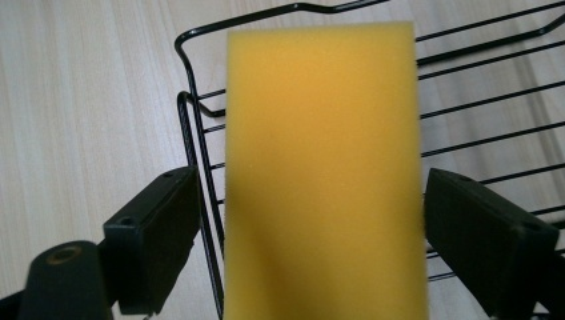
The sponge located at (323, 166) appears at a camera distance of 103 mm.
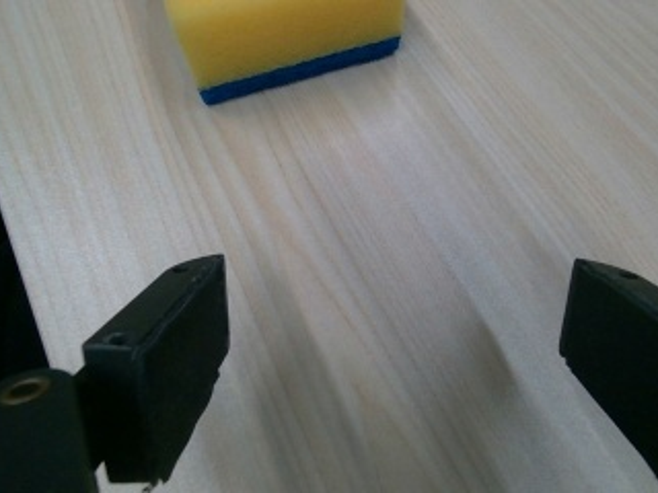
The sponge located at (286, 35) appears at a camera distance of 132 mm.
